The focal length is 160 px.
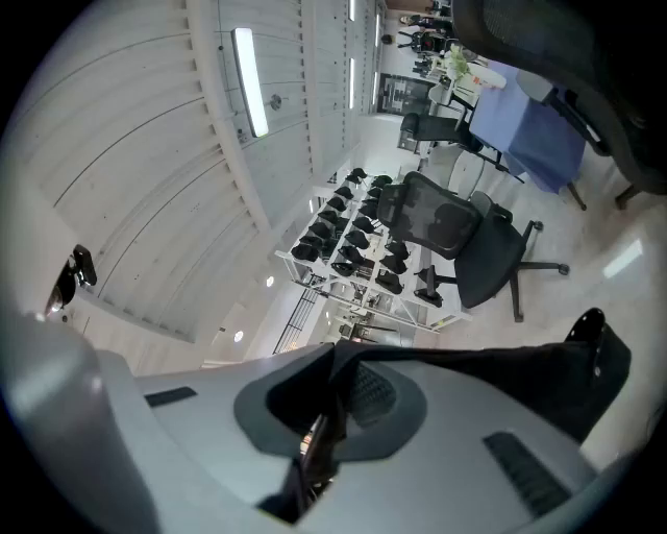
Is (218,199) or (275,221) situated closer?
(218,199)

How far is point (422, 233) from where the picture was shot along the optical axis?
3.770 feet

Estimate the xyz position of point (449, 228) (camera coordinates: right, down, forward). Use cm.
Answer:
(82.4, -28.7, 99.3)

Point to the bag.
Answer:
[510,370]

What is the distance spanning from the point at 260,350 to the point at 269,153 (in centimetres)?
762.0

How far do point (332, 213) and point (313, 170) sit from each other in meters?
2.421

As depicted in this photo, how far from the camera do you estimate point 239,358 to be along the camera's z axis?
233.10 inches

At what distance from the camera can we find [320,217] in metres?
1.885

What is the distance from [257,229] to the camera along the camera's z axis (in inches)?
98.31

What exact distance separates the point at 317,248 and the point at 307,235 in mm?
292

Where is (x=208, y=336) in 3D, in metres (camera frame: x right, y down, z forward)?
(-1.792, 0.956, 1.742)

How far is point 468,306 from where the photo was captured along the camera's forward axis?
79.5 cm

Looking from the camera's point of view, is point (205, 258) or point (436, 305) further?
point (205, 258)

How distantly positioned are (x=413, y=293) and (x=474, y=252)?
25.15 inches

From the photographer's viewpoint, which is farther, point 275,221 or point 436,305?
point 275,221

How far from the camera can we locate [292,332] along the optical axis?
7.118 meters

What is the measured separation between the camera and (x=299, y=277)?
2065 mm

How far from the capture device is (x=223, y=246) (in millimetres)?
1913
